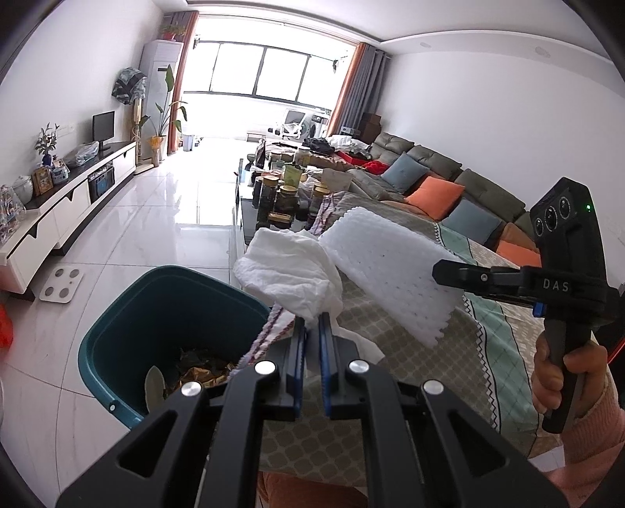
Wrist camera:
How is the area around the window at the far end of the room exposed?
The window area is very bright and appears overexposed.
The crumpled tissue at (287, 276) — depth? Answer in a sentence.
It's roughly 0.13 m from the lens.
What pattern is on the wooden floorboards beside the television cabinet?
The floor is pale, glossy tile, not wooden boards.
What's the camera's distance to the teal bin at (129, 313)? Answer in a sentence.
I'd estimate 0.22 m.
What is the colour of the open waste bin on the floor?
The bin is dark teal.
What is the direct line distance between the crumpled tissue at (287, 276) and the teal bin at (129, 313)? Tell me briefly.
0.23 m
